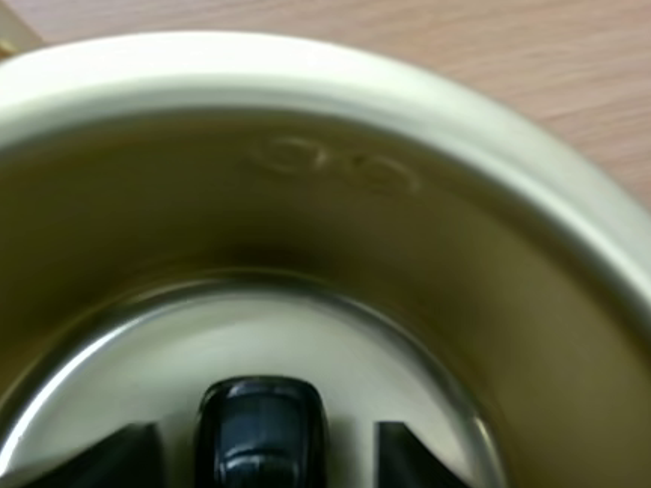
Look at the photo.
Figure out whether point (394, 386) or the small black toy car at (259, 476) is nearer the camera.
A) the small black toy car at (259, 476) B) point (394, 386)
A
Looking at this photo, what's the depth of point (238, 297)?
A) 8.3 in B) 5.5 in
B
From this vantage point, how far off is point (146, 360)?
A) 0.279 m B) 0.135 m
B
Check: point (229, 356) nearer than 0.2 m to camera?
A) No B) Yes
B
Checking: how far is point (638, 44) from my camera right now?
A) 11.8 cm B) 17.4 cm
B
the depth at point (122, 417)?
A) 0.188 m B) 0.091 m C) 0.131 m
C
